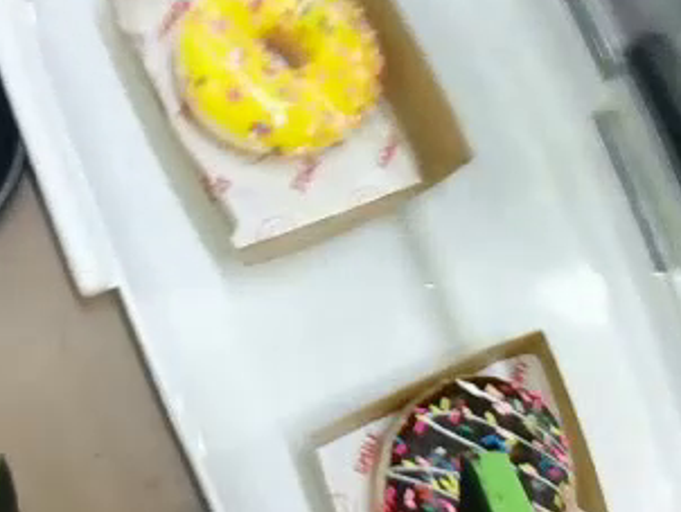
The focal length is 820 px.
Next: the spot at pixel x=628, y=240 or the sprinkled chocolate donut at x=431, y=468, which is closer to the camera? sprinkled chocolate donut at x=431, y=468
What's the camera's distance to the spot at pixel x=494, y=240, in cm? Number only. 35.4
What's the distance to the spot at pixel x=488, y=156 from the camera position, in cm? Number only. 36.1
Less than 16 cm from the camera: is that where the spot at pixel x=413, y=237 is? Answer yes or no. No.
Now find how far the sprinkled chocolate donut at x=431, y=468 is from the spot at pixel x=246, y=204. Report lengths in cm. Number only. 12.2
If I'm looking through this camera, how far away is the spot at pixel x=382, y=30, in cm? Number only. 33.2
